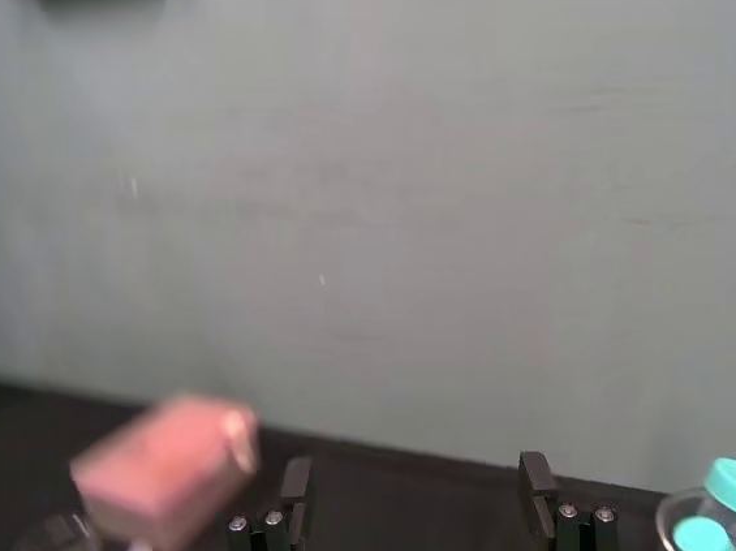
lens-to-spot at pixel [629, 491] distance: 38.7cm.
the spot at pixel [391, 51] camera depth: 62.7cm.
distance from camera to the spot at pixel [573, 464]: 71.5cm.
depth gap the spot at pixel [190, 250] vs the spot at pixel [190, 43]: 11.9cm.
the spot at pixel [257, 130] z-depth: 72.8cm.
